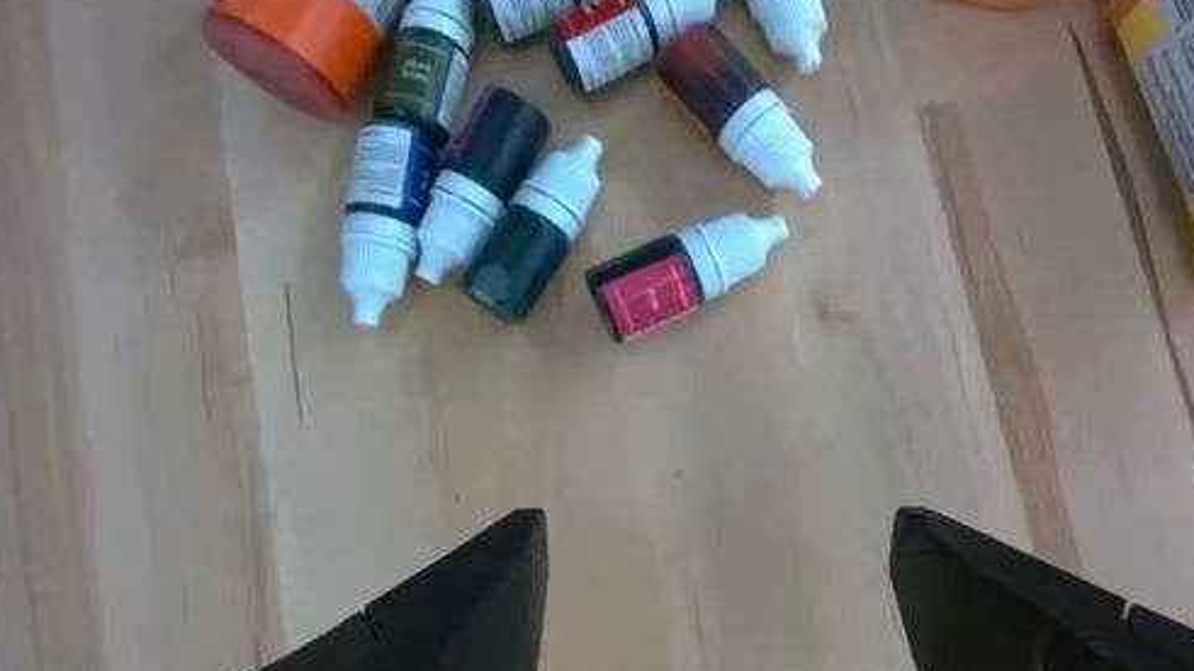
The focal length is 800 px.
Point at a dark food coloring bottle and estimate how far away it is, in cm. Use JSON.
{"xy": [652, 285], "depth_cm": 17.8}
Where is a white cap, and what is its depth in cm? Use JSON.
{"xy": [728, 246], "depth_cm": 18.2}
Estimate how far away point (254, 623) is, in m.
0.19
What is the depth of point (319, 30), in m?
0.18
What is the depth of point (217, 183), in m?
0.20
